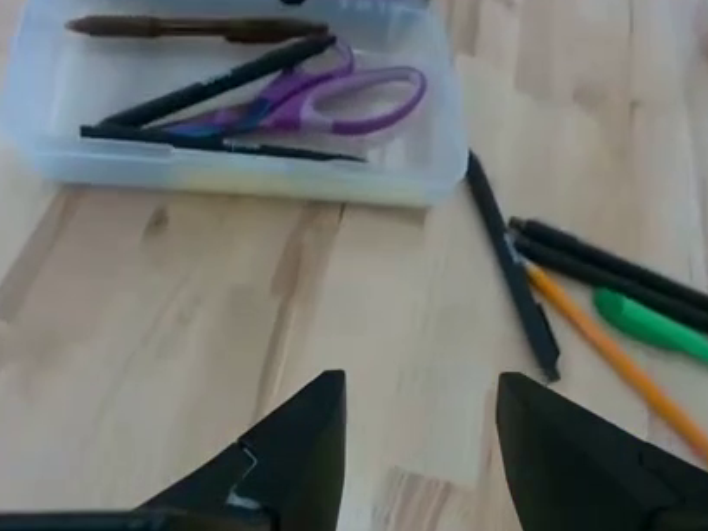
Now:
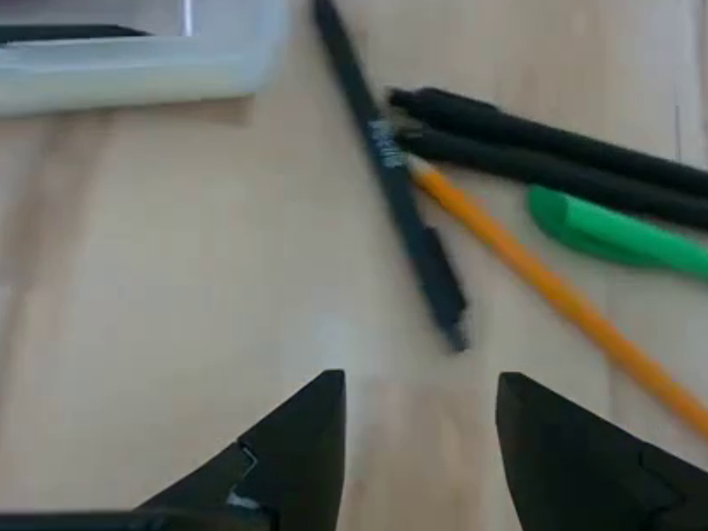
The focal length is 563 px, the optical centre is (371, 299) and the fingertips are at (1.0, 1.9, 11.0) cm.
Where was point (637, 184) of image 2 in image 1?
[667, 298]
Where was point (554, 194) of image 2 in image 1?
[614, 294]
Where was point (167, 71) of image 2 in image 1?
[378, 187]
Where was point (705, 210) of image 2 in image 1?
out of view
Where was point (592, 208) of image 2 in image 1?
[638, 307]
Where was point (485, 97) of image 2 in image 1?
[568, 231]
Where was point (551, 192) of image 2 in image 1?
[612, 293]
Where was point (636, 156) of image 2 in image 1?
[665, 280]
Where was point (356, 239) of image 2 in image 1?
[489, 304]
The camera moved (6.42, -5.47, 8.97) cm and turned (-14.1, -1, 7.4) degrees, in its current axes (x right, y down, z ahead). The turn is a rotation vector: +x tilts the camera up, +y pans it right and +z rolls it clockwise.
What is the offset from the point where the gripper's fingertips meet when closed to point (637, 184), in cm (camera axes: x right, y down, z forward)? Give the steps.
Match in image 1: (667, 298)
Lens distortion: small
Without the rotation = (667, 298) rotated by (14.1, 1, -7.4) degrees = (680, 115)
Shift in y = 115 - 184 = -69 px
Pixels from centre = 115 - 299 = -184 px
Depth = (focal length * move down - pixels from centre * move ahead) / shift = (563 * (-5.47) - (-184) * 8.97) / (-69) = (-3079.61 - (-1650.48)) / (-69) = -1429.13 / (-69) = 20.7 cm
Right of the camera = (x - centre x) * depth / focal length = (637 - 371) * 20.7 / 563 = 9.8 cm
Down from the camera = (y - centre y) * depth / focal length = (184 - 299) * 20.7 / 563 = -4.2 cm
From the fingertips = (right, down, depth) - fingertips = (9.8, -4.2, 20.7) - (1.0, 1.9, 11.0) = (8.8, -6.1, 9.7) cm
Between the fingers? no
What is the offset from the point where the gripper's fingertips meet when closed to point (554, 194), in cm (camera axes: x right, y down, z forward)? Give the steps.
Match in image 1: (614, 294)
Lens distortion: small
Without the rotation = (614, 294) rotated by (14.1, 1, -7.4) degrees = (624, 118)
Shift in y = 118 - 194 = -76 px
Pixels from centre = 118 - 299 = -181 px
Depth = (focal length * move down - pixels from centre * move ahead) / shift = (563 * (-5.47) - (-181) * 8.97) / (-76) = (-3079.61 - (-1623.57)) / (-76) = -1456.04 / (-76) = 19.2 cm
Right of the camera = (x - centre x) * depth / focal length = (554 - 371) * 19.2 / 563 = 6.2 cm
Down from the camera = (y - centre y) * depth / focal length = (194 - 299) * 19.2 / 563 = -3.6 cm
From the fingertips = (right, down, depth) - fingertips = (6.2, -3.6, 19.2) - (1.0, 1.9, 11.0) = (5.2, -5.5, 8.2) cm
Between the fingers? no
